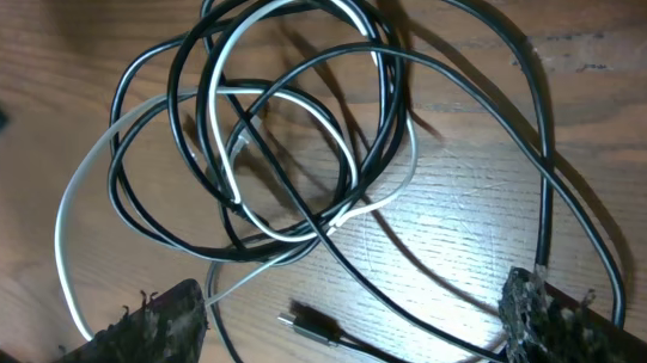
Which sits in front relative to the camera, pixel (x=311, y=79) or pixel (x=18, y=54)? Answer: pixel (x=311, y=79)
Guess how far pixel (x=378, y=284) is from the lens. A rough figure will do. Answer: 0.24 m
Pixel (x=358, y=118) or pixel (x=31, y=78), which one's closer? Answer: pixel (x=358, y=118)
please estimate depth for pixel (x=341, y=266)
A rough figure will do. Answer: 0.25 m
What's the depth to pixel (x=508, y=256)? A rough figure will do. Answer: 0.19 m
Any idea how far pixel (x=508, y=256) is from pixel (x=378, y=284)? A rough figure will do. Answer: 0.08 m
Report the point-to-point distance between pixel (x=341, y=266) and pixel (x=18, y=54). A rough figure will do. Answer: 0.36 m
